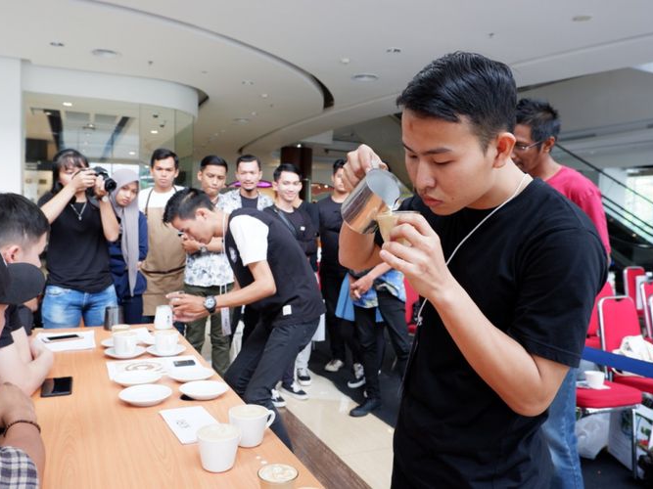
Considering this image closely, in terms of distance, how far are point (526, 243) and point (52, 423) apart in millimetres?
1265

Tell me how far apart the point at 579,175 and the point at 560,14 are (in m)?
3.16

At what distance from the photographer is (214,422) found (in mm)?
1338

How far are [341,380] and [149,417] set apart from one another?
2.73 m

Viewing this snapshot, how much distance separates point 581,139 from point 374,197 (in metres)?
11.4

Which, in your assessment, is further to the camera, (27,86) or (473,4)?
(27,86)

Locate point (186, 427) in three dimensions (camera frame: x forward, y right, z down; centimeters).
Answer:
(130, -37, 48)

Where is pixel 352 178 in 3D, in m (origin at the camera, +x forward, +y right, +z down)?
(1.09, 0.06, -0.14)

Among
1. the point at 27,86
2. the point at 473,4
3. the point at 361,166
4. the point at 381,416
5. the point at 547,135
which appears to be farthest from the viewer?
the point at 27,86

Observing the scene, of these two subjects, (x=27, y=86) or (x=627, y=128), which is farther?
(x=627, y=128)

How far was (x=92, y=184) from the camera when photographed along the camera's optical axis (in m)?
2.79

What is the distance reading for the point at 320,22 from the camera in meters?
5.00

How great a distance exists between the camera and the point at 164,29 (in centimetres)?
517

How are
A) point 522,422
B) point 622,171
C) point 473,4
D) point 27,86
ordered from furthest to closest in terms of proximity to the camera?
point 622,171 → point 27,86 → point 473,4 → point 522,422

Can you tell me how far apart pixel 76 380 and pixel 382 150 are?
11721 mm

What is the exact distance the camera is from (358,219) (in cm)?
106

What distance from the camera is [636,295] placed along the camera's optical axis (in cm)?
552

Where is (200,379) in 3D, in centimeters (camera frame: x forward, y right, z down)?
(163, -42, 45)

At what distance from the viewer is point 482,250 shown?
92 cm

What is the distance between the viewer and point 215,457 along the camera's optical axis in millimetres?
1081

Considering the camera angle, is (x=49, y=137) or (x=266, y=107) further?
(x=266, y=107)

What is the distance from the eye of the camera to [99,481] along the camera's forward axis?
106 centimetres

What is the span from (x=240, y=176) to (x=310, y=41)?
2366mm
